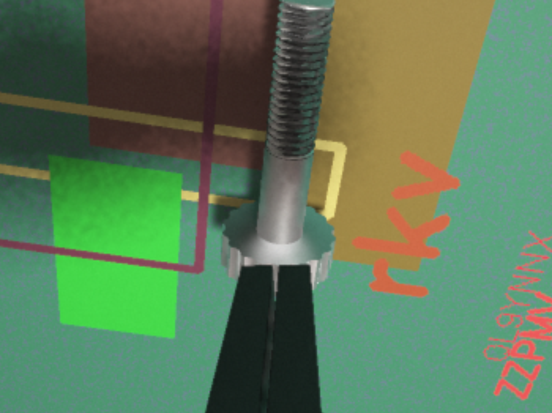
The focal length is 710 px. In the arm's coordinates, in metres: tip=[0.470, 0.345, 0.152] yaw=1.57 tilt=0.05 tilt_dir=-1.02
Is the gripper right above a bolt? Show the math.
Bolt: pixel (289, 150)
Going straight down, the gripper lands at: (303, 98)
Error right in the picture ≈ -0.004 m
Error up in the picture ≈ -0.017 m
Picture right, in the arm's axes = (cos(yaw), sin(yaw)) = (cos(1.57), sin(1.57)) = (0.001, 1.000)
Picture up, in the arm's axes = (-sin(yaw), cos(yaw)) = (-1.000, 0.001)
Move = error right * picture right + error up * picture up = -0.004 * (0.001, 1.000) + (-0.017) * (-1.000, 0.001) = (0.017, -0.004) m
Target = tip + move = (0.470, 0.345) + (0.017, -0.004) = (0.487, 0.341) m
Length of the move = sqrt(0.017^2 + (-0.004)^2) = 0.017 m
Lined up (within 0.02 m)? 0.017 < 0.02, so yes
